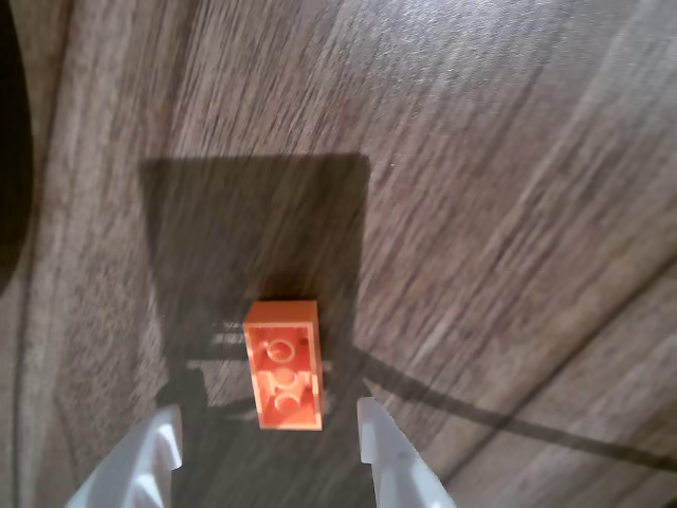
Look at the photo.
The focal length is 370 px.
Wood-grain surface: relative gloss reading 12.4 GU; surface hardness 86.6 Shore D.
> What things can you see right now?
I can see an orange toy brick on a wood-grain surface, two pale gripper fingers, some shadows and a dark object at the left edge.
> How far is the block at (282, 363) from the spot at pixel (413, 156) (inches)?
I get 2.5 inches.
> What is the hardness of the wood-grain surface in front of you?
The wood-grain surface has a hardness of 86.6 Shore D.
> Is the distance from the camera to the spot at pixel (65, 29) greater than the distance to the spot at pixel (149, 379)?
No
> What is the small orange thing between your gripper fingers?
It's a plastic toy building brick, lying with its hollow underside facing me.
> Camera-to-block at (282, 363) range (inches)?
4.0 inches or so.
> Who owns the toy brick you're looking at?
I can't tell from the photo.
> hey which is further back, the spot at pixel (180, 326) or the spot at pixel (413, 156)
The spot at pixel (180, 326) is deeper.
